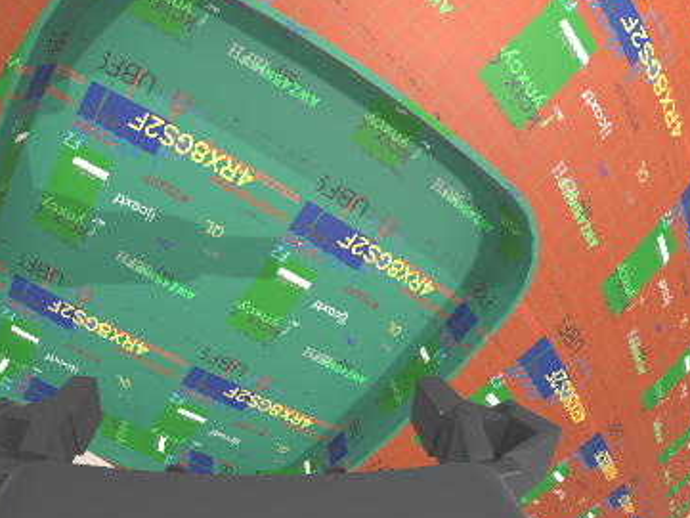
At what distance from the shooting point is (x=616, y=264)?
1.034 ft

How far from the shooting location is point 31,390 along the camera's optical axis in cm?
24.9

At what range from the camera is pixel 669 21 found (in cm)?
24.0

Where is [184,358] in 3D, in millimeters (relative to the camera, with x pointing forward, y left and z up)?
(274, 102, -65)

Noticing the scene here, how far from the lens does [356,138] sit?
234 mm

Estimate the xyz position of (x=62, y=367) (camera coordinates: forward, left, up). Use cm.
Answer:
(26.1, 19.2, -7.7)

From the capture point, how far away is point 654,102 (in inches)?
10.36

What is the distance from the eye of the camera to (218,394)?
0.292 metres

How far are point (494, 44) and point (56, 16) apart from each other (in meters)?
0.224

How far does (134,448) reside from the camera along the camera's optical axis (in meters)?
0.276

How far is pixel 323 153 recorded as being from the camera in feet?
0.770

